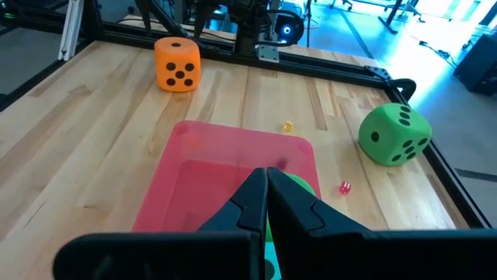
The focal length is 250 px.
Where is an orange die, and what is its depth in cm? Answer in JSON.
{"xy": [178, 69], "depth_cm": 46.1}
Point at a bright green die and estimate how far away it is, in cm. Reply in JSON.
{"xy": [396, 128], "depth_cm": 38.9}
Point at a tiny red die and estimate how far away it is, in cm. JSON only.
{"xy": [344, 190], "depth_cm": 37.3}
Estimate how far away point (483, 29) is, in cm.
346.0
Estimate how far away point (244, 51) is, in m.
0.607
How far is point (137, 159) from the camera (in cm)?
36.3
